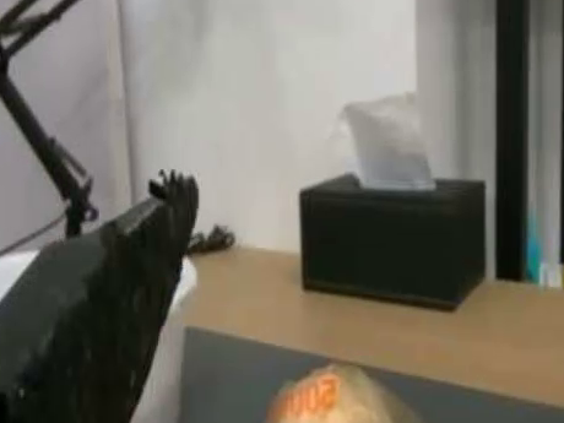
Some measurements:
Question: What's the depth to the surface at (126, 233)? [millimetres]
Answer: 102 mm

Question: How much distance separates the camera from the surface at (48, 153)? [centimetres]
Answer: 92.5 cm

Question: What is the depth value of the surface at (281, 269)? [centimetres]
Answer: 83.9 cm

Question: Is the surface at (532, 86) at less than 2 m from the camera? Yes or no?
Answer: yes

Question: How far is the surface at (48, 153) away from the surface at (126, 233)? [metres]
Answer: 0.878 m

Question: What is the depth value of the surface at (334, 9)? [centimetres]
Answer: 82.7 cm

